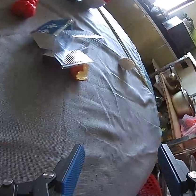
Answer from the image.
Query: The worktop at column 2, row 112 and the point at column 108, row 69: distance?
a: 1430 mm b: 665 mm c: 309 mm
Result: c
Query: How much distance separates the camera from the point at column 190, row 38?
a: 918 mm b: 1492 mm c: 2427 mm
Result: b
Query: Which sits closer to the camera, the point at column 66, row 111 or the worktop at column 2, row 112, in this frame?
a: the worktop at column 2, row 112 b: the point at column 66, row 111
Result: a
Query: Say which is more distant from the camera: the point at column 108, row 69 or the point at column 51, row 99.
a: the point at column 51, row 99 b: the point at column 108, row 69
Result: b
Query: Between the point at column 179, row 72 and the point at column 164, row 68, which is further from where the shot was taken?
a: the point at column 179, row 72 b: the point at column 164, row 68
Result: a
